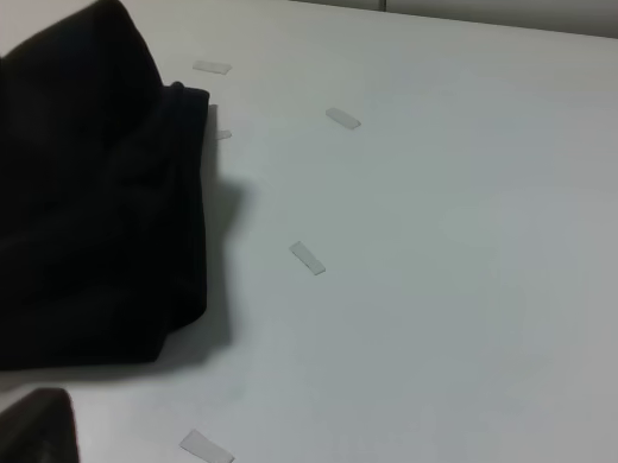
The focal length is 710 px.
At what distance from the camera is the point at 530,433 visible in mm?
364

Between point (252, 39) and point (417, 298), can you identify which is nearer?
point (417, 298)

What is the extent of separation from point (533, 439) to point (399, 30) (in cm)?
39.3

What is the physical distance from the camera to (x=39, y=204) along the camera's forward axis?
401 mm

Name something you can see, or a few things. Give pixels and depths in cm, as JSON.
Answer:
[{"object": "shirt", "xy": [77, 215], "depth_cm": 39.9}]

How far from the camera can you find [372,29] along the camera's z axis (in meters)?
0.637

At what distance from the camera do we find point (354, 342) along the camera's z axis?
16.05 inches

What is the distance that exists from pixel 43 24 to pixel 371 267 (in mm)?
416

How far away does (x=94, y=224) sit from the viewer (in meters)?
0.399

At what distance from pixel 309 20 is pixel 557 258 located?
1.084 feet

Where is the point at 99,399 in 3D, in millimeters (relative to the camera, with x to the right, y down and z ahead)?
(-113, 91, 388)

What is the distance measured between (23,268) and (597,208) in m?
0.354

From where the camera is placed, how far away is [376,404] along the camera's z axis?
37.9cm

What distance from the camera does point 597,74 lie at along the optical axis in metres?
0.574

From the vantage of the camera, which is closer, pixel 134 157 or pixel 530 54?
pixel 134 157

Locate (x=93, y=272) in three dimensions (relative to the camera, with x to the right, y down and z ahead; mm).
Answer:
(-119, 23, 398)

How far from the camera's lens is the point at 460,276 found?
439mm

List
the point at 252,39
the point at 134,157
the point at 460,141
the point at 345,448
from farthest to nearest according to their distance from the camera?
the point at 252,39
the point at 460,141
the point at 134,157
the point at 345,448
